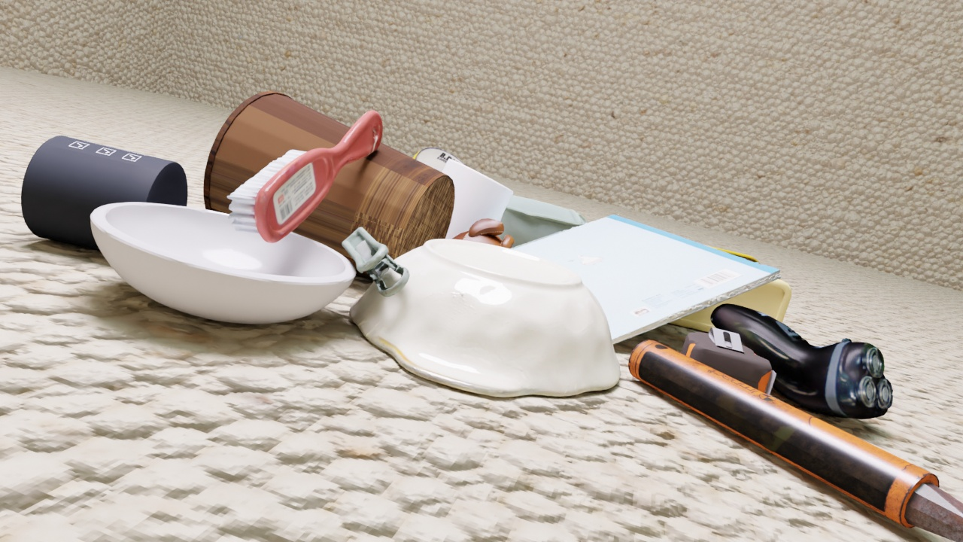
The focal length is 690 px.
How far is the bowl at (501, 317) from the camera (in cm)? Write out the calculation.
Opposite edges: (350, 308), (619, 376)
Real size ≈ 19.1 cm
Apparent size = sqrt((619 - 350)^2 + (376 - 308)^2) = 277 px
Depth = focal length * real size / apparent size = 690 * 19.1 / 277 = 47.6 cm
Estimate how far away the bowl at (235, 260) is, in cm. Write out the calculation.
Opposite edges: (89, 215), (348, 287)
Real size ≈ 16.2 cm
Apparent size = sqrt((348 - 89)^2 + (287 - 215)^2) = 269 px
Depth = focal length * real size / apparent size = 690 * 16.2 / 269 = 41.6 cm
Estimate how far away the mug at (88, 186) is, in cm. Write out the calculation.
Opposite edges: (27, 167), (187, 204)
Real size ≈ 11.6 cm
Apparent size = sqrt((187 - 27)^2 + (204 - 167)^2) = 164 px
Depth = focal length * real size / apparent size = 690 * 11.6 / 164 = 48.8 cm
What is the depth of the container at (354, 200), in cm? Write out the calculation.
Opposite edges: (215, 140), (450, 219)
Real size ≈ 20.8 cm
Apparent size = sqrt((450 - 215)^2 + (219 - 140)^2) = 248 px
Depth = focal length * real size / apparent size = 690 * 20.8 / 248 = 57.9 cm
